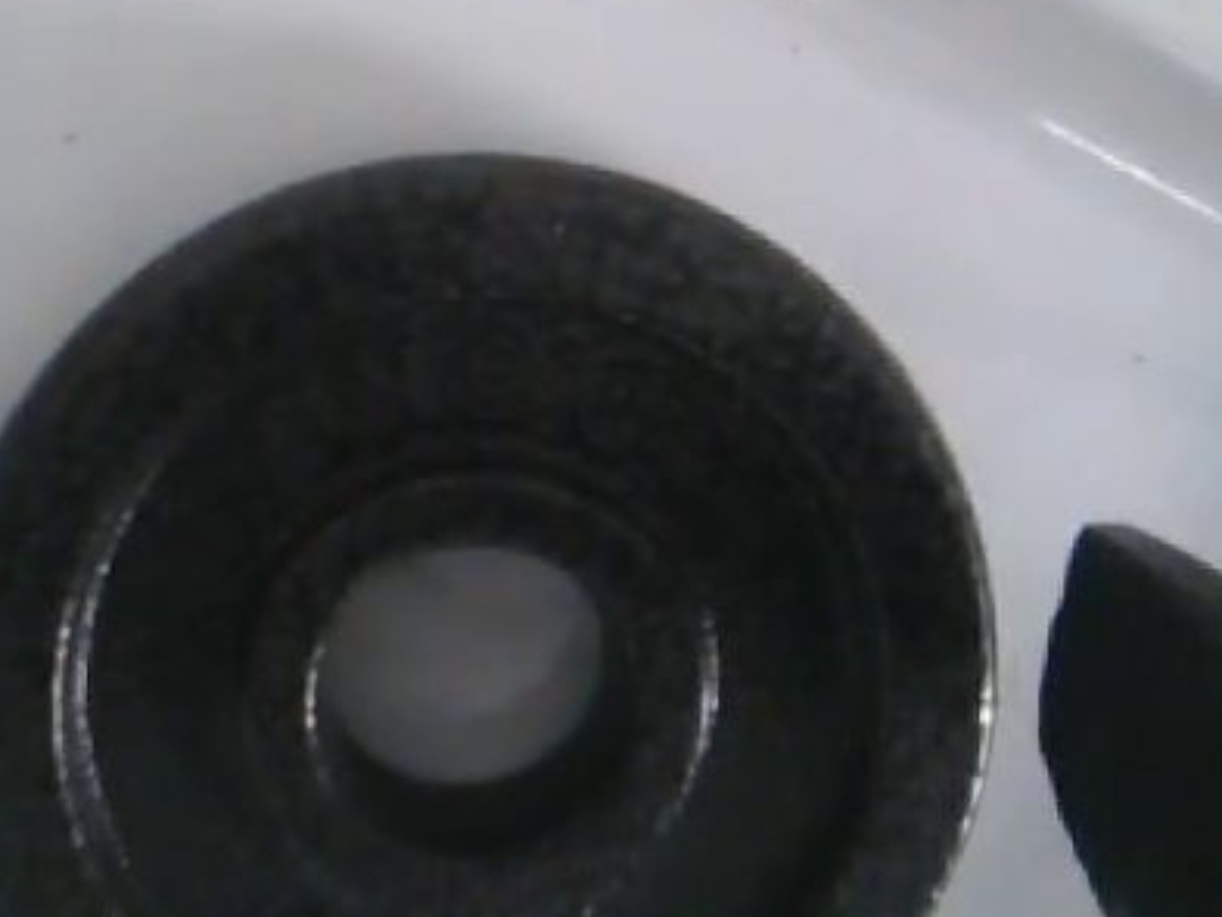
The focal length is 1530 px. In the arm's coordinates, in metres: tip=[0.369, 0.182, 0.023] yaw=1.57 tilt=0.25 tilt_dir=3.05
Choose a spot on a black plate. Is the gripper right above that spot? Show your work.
Black plate: pixel (467, 629)
Spot straight below the gripper: (417, 567)
Error right in the picture: about 0.005 m
Error up in the picture: about -0.006 m
Picture right, in the arm's axes = (cos(yaw), sin(yaw)) = (cos(1.57), sin(1.57)) = (0.001, 1.000)
Picture up, in the arm's axes = (-sin(yaw), cos(yaw)) = (-1.000, 0.001)
Move = error right * picture right + error up * picture up = 0.005 * (0.001, 1.000) + (-0.006) * (-1.000, 0.001) = (0.006, 0.005) m
Goal = tip + move = (0.369, 0.182) + (0.006, 0.005) = (0.375, 0.187) m
Distance to move = sqrt(0.006^2 + 0.005^2) = 0.008 m
Lined up (within 0.02 m)? 0.008 < 0.02, so yes
